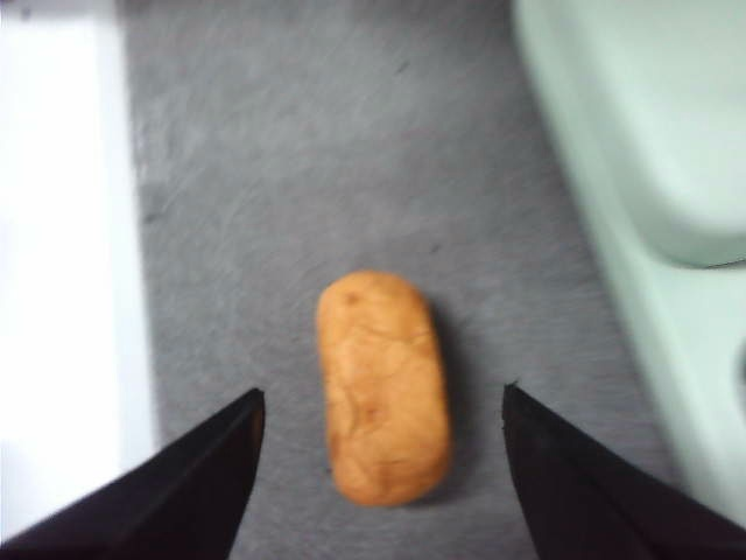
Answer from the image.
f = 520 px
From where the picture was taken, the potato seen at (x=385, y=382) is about 20 cm away.
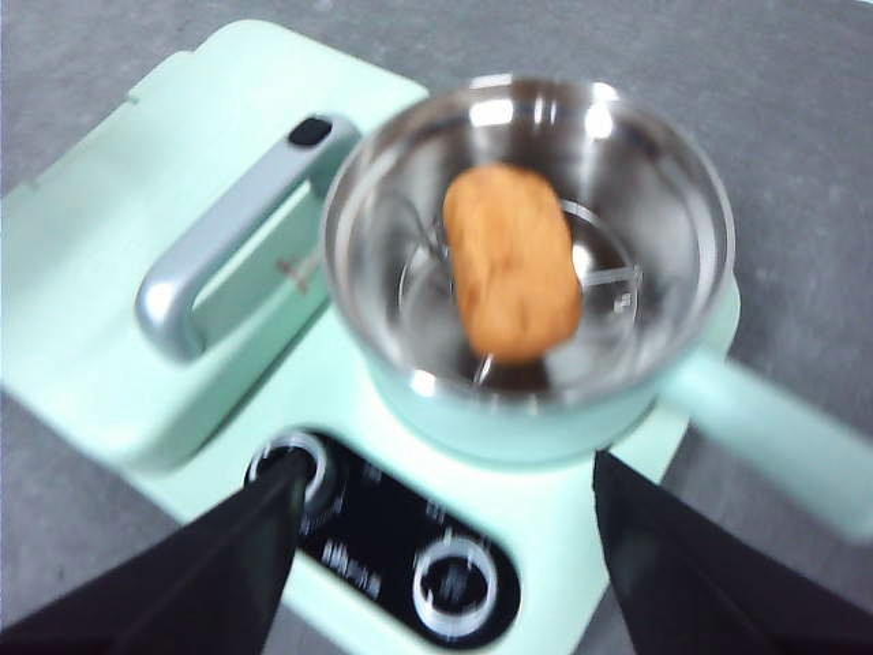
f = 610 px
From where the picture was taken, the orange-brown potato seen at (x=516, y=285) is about 23 cm away.
